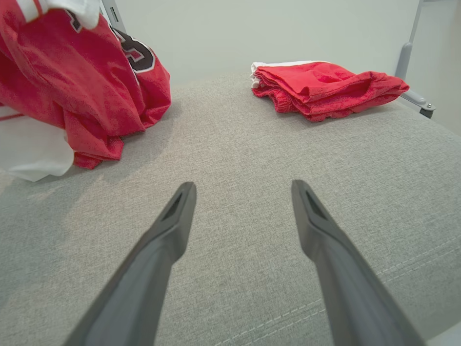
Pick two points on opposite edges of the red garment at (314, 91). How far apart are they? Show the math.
Real size ≈ 21.0 cm
Edges: (252, 91), (406, 91)
Size in the image = 406 - 252 = 154 px
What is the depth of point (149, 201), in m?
0.24
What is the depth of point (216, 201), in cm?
23.5
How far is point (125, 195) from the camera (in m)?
0.25
